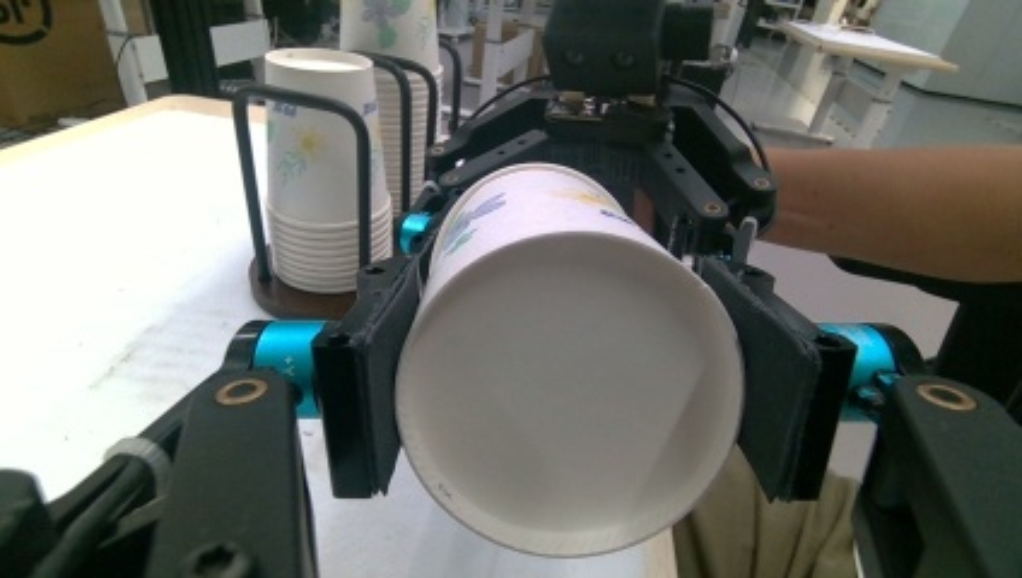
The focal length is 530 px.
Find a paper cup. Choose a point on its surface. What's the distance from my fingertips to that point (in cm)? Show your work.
Where the fingertips would meet: at (555, 323), depth ≈ 11.4 cm
Paper cup: at (570, 369), depth ≈ 8.0 cm
Ahead = object depth − fingertip depth = 8.0 − 11.4 = -3.4 cm
Right of the fingertips ≈ -0.1 cm
Down from the fingertips ≈ 0.5 cm
Distance = √(ahead² + right² + down²) = √((-3.4)² + (-0.1)² + 0.5²) = 3.4 cm
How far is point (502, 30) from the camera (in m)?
2.799
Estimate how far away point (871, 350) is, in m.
0.081
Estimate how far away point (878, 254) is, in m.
0.316
